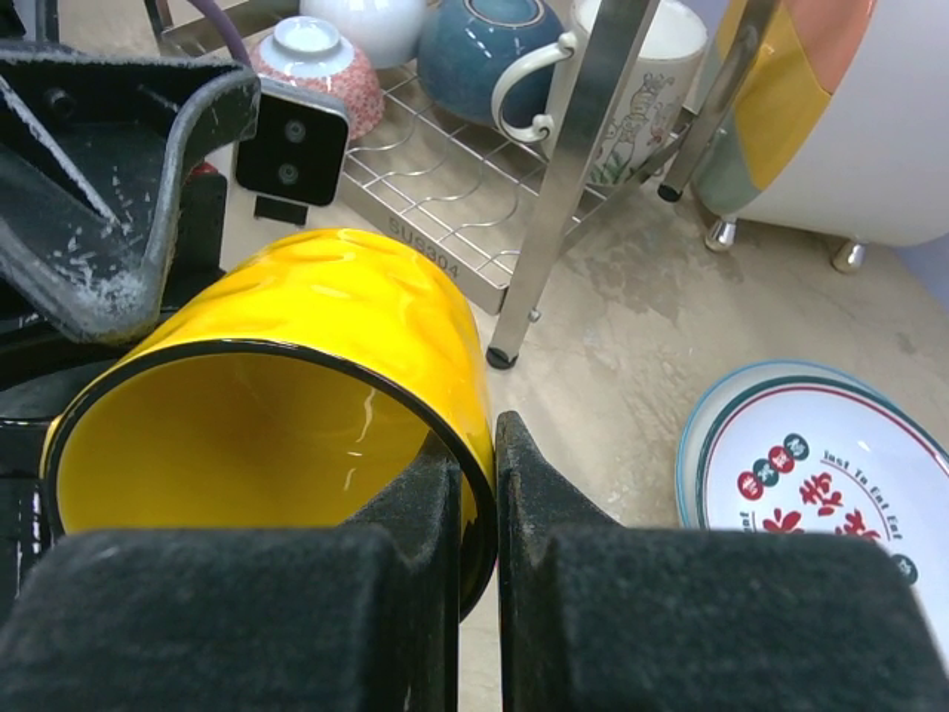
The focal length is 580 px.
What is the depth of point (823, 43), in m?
0.362
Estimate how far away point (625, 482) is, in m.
0.395
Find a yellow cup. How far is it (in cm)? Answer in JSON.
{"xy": [285, 396], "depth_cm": 17.0}
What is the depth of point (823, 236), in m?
0.556
